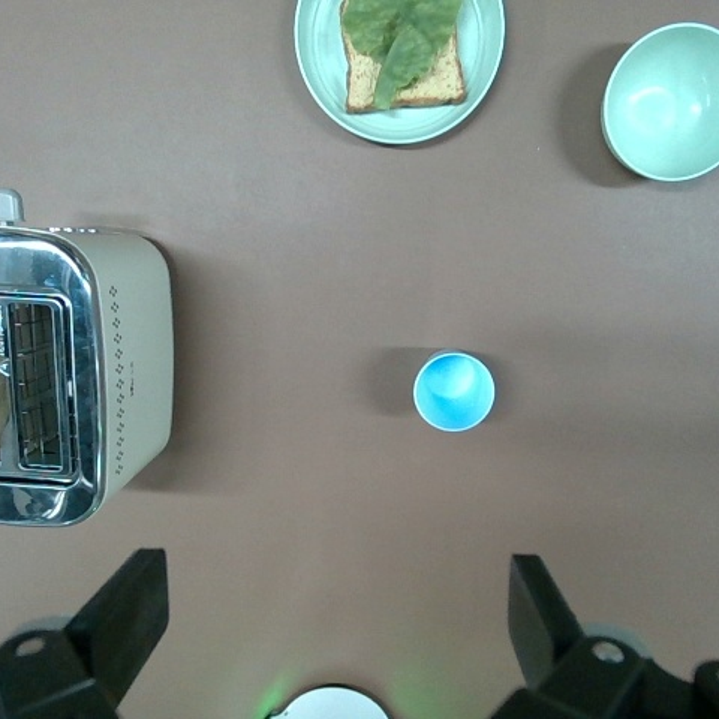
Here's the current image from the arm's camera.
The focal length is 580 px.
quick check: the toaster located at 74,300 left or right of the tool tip left
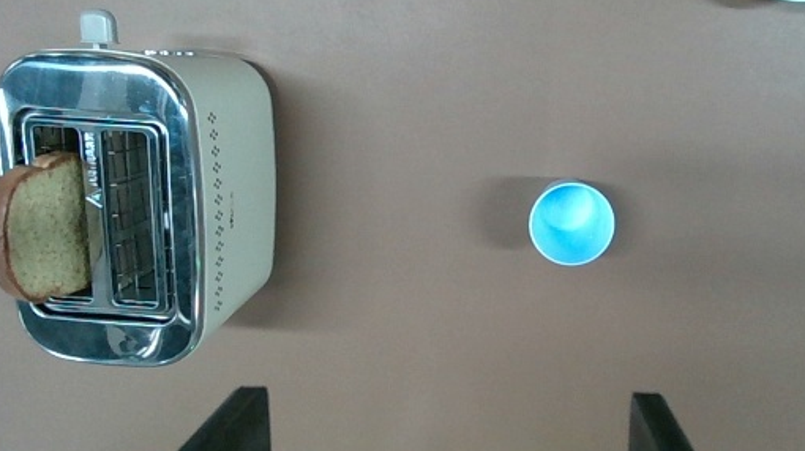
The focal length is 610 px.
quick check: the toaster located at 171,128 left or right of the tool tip left
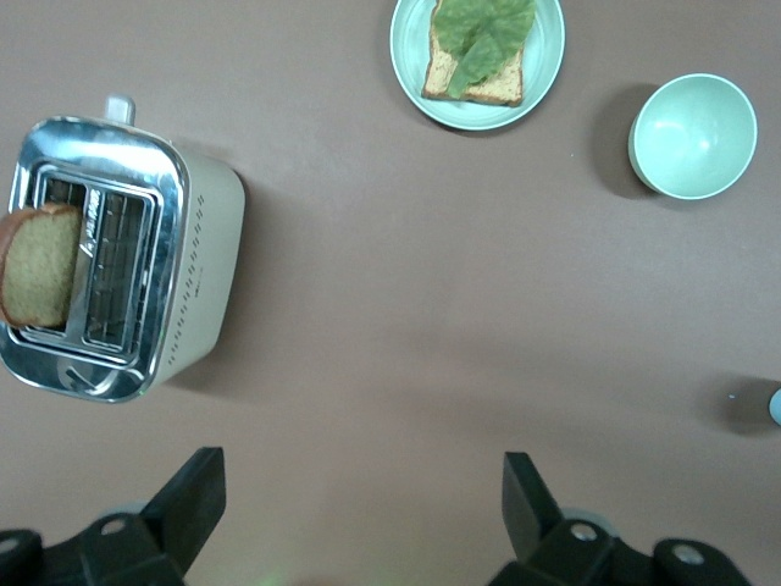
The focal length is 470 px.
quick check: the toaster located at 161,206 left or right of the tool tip left
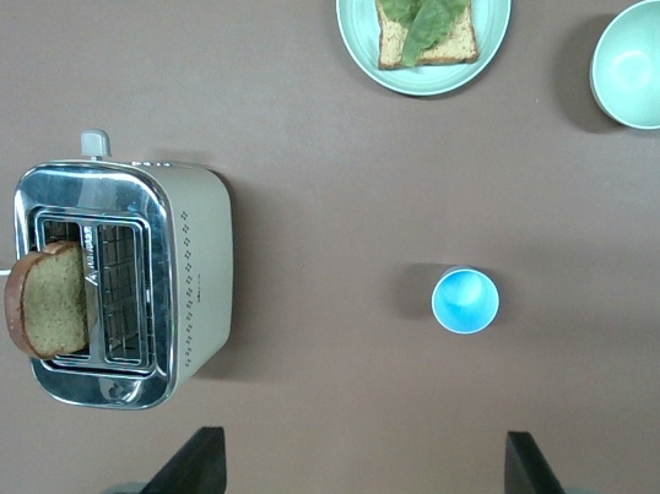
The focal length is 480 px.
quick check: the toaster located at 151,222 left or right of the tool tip left
